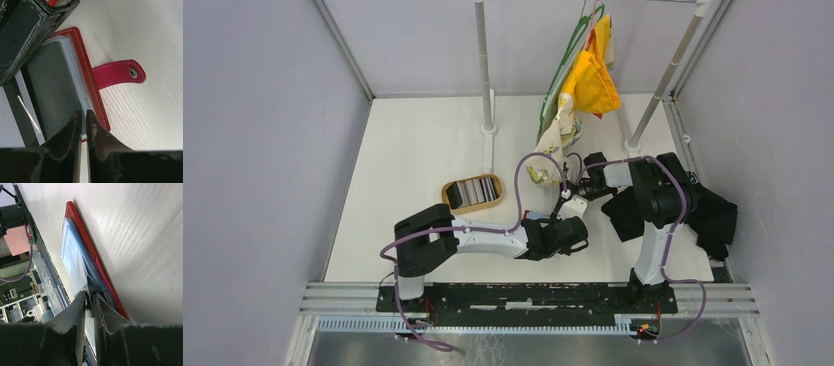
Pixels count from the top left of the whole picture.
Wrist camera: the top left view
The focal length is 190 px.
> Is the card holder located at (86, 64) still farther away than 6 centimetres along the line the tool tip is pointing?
no
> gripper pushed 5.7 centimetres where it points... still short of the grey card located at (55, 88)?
no
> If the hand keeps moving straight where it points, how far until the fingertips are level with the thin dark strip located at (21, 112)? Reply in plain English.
0.8 centimetres along the approach axis.
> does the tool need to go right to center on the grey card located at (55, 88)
no
